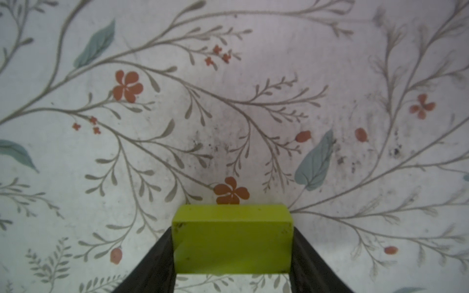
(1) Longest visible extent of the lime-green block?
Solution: 5.9 cm
